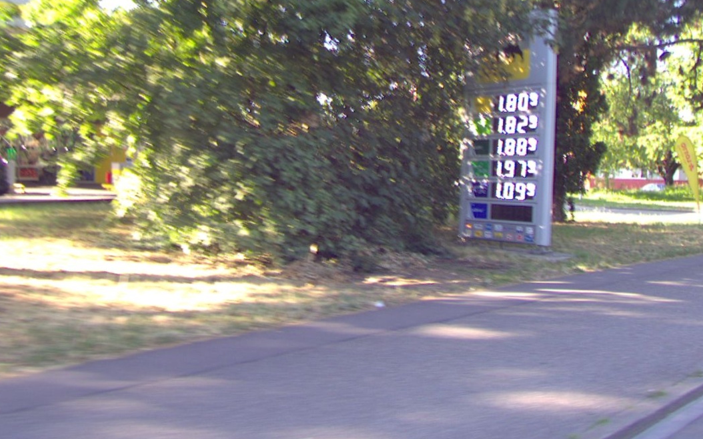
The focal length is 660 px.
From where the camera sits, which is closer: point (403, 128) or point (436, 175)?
point (403, 128)

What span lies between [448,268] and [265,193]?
292cm

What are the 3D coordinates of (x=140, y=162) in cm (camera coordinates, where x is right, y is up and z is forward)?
(-329, 86, 1000)

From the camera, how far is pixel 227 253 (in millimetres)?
10166

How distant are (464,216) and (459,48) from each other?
3.25m

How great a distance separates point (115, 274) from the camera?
7.80 meters

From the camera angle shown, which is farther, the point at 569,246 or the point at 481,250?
the point at 569,246

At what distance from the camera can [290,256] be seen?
942 centimetres

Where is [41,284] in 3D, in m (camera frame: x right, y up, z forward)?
(-3.51, -0.72, 7.13)

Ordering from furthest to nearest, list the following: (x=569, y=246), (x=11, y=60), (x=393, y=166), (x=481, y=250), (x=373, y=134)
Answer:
(x=569, y=246), (x=481, y=250), (x=393, y=166), (x=373, y=134), (x=11, y=60)

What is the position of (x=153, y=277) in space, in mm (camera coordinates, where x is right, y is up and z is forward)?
(-2458, -701, 8033)

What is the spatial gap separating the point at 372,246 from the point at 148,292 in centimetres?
410

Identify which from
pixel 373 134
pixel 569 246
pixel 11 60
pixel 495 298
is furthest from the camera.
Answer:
pixel 569 246

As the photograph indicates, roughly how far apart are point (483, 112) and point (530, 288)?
5093 mm

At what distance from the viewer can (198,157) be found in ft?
27.4

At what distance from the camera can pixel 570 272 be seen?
10.0 m

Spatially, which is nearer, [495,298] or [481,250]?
[495,298]

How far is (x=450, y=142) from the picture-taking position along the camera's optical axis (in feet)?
46.3

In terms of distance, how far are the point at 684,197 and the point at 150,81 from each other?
115ft

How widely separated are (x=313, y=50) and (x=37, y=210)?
7392 millimetres

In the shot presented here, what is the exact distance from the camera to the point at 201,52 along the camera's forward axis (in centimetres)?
897

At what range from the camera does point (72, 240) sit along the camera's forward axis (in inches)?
391

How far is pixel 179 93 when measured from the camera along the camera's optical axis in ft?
26.2
